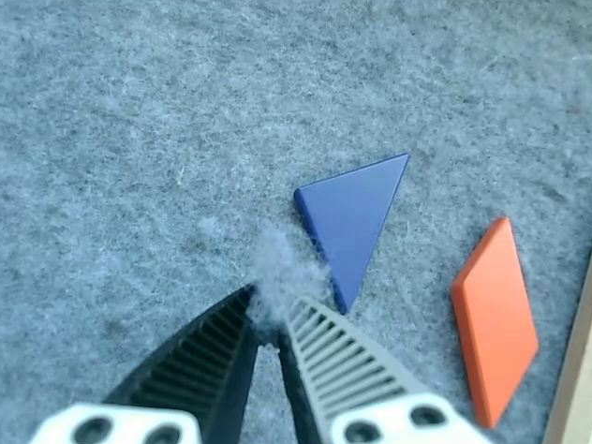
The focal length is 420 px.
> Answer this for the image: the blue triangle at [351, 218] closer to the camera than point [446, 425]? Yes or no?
no
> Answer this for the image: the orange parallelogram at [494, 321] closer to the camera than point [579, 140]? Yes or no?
yes
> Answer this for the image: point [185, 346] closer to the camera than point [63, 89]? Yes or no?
yes
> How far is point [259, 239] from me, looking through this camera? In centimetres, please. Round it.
approx. 15 cm
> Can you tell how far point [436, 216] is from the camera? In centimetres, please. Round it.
approx. 16 cm
